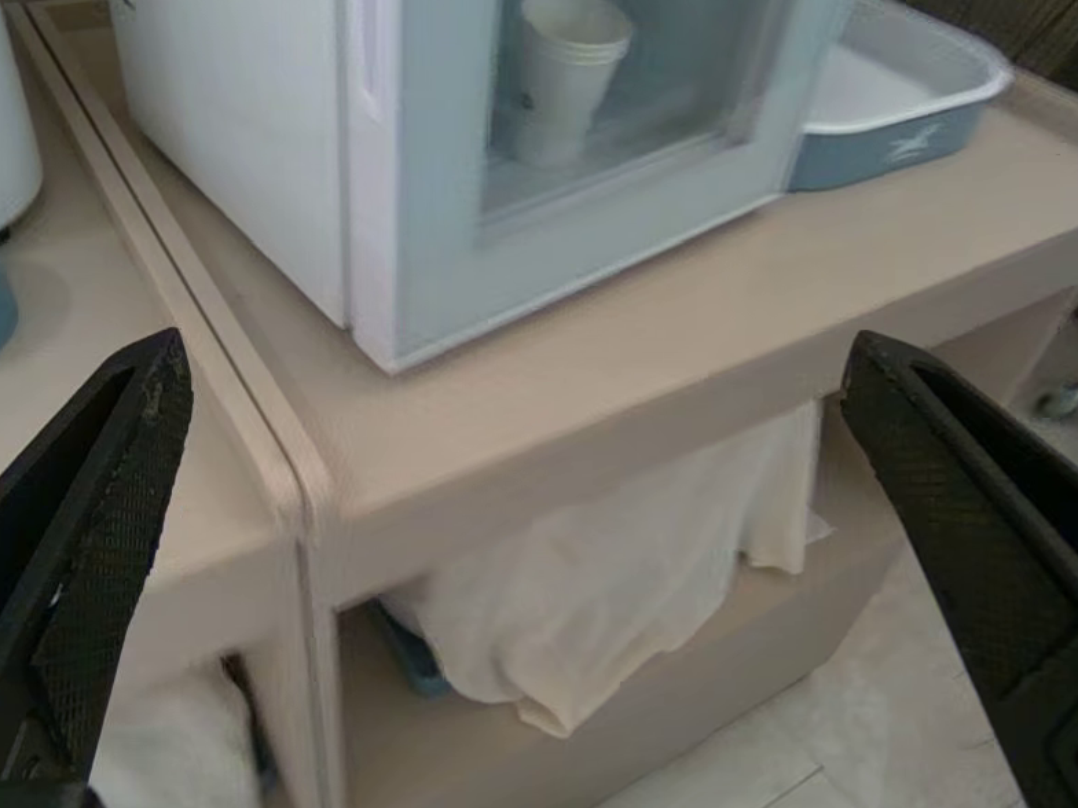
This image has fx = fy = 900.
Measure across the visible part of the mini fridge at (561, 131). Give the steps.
True size ≈ 49.0 cm
Endpoints: (145, 131), (799, 131)
Size in pixels = 799 − 145 = 654 px
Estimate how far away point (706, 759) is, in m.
1.307
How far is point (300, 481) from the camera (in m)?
0.452
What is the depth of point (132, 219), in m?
0.605
